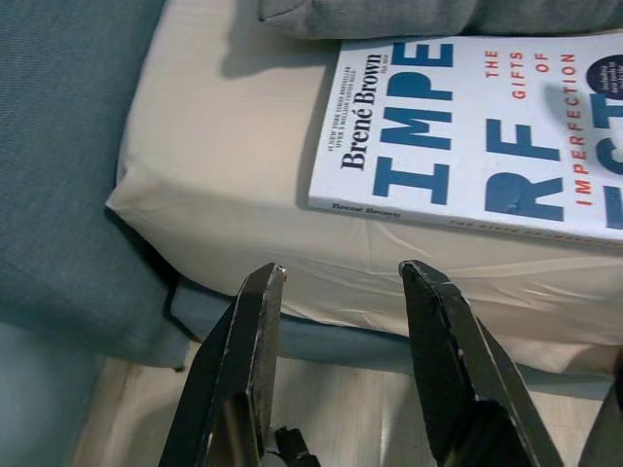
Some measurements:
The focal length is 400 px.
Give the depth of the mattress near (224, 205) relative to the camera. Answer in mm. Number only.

232

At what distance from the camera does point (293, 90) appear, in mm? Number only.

253

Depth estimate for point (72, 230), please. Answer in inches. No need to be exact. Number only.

10

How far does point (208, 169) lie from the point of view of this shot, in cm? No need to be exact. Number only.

24

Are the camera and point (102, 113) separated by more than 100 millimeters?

yes

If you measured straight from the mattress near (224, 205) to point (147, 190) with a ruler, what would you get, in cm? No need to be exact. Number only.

5

